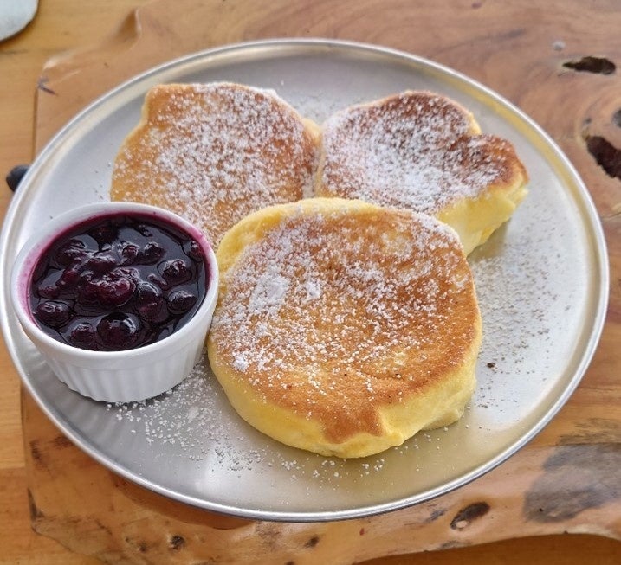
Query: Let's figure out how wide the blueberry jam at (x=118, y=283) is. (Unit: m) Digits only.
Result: 0.074
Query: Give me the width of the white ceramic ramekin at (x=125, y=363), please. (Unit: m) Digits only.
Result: 0.085
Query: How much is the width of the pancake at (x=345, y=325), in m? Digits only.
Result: 0.113
